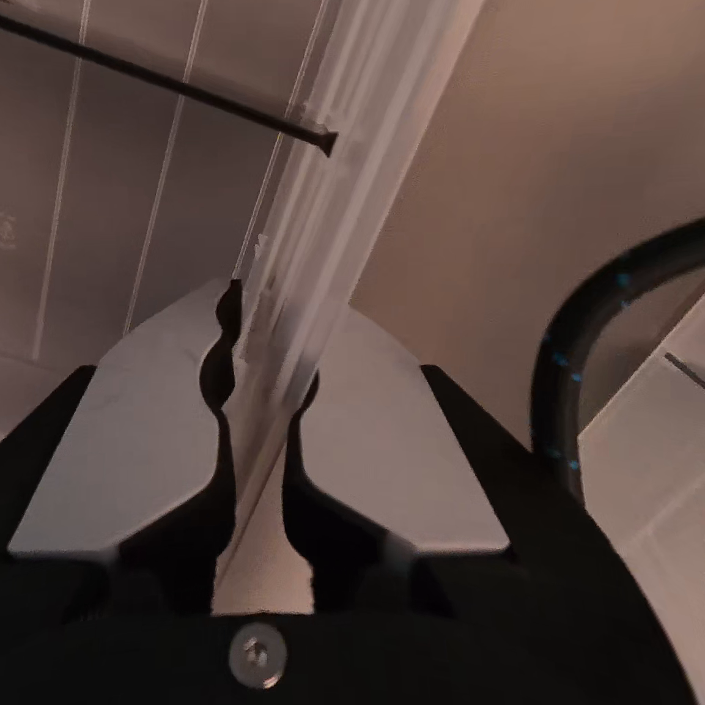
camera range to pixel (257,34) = 0.141 m
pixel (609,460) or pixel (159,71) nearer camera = pixel (159,71)
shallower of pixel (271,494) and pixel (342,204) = pixel (342,204)
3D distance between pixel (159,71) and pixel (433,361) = 0.143 m
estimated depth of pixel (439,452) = 0.083 m
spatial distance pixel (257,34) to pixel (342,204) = 0.092 m
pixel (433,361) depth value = 0.203 m
